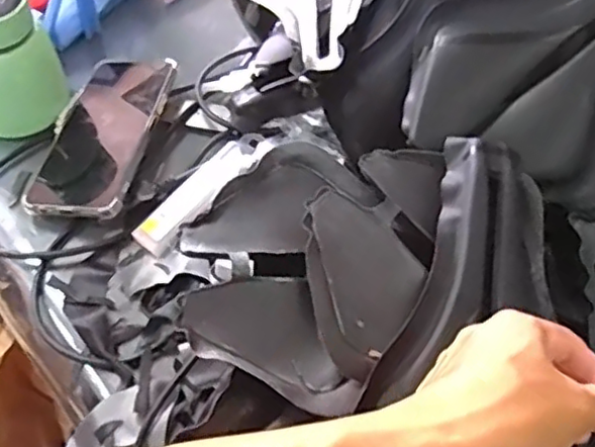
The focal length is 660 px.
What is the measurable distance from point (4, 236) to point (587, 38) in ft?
1.43

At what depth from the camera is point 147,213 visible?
49.2 cm

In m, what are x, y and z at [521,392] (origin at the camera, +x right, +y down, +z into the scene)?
(0.088, 0.065, 0.274)

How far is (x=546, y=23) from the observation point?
0.43m

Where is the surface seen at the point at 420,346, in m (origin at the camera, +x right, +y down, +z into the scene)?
(0.066, 0.064, 0.369)

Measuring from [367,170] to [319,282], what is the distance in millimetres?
87

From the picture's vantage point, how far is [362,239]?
1.263 feet

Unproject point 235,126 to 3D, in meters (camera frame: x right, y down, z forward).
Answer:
(-0.051, -0.080, 0.535)

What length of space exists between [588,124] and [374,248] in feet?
0.57

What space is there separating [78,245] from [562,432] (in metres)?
0.34

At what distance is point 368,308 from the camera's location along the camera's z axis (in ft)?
1.22

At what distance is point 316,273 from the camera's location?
374 millimetres

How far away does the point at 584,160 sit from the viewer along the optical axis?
43.7 cm

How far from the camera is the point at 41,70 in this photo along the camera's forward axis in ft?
1.74

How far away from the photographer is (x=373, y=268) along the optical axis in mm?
380

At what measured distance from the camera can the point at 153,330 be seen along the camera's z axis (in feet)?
1.46
